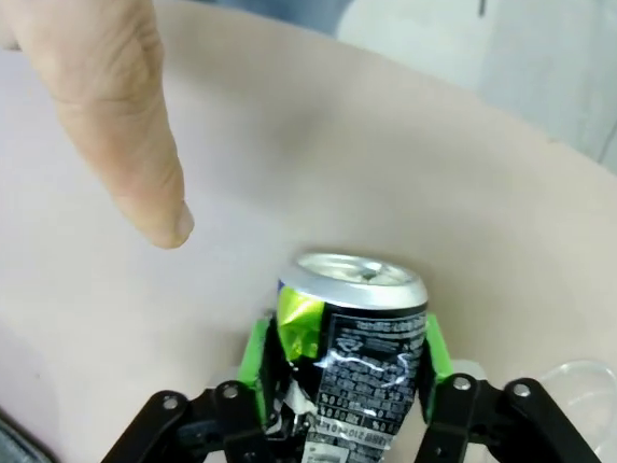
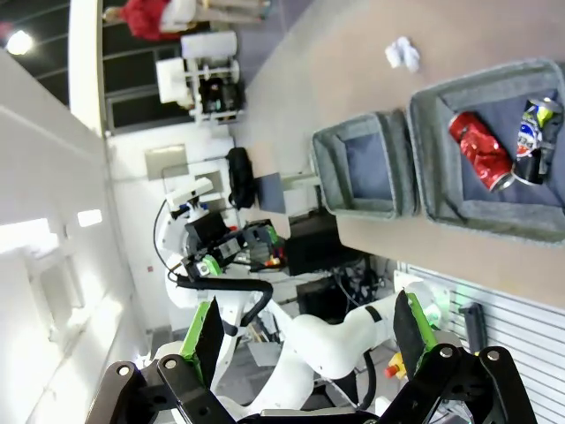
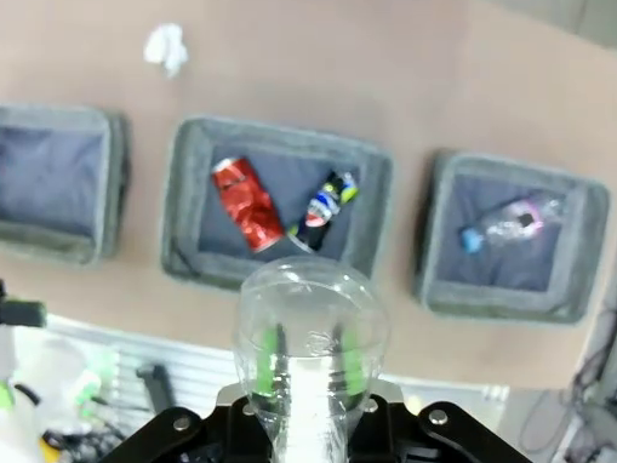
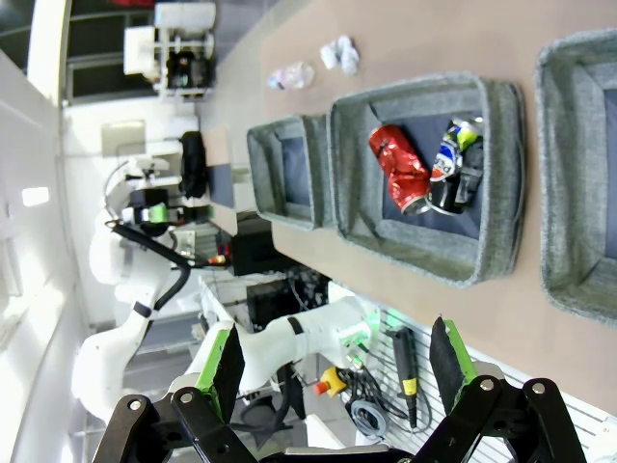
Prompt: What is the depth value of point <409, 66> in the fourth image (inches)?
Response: Approximately 18 in

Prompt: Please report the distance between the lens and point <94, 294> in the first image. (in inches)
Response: Approximately 6 in

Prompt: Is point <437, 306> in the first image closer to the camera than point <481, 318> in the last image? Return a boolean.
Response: True

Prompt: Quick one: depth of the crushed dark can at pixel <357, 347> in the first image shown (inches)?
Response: Approximately 4 in

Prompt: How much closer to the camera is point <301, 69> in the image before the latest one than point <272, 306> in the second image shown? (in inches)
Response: 68 in

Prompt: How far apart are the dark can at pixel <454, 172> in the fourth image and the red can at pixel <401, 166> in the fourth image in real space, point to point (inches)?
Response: Approximately 4 in

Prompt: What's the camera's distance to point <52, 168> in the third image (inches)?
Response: Approximately 24 in

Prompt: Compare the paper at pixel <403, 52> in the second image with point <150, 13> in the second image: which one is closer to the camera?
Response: The paper at pixel <403, 52> in the second image

